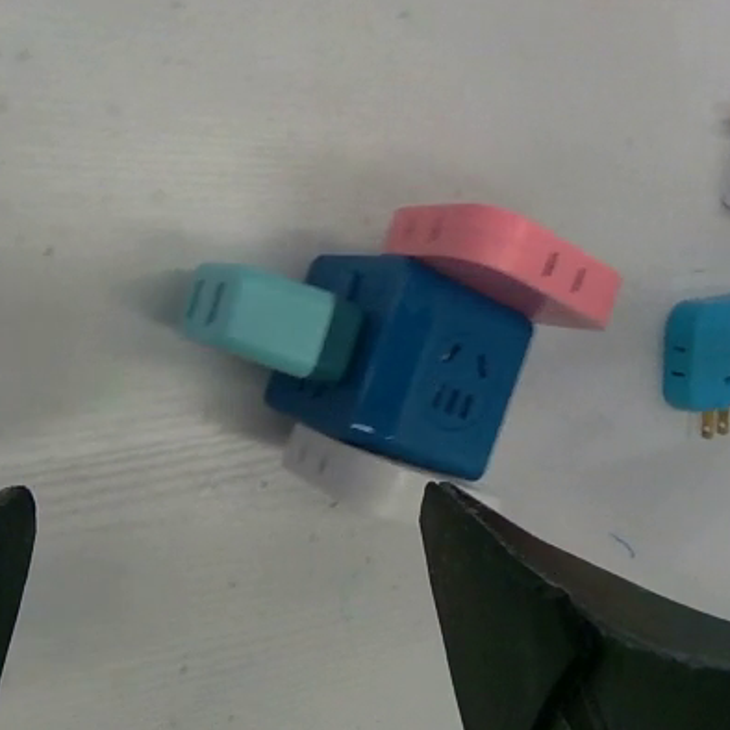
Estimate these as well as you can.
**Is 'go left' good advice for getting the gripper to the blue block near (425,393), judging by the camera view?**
no

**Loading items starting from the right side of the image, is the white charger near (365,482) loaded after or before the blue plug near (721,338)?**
after

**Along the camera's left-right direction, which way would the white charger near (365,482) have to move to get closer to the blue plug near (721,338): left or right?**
right

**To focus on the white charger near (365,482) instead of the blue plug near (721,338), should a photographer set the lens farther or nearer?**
nearer

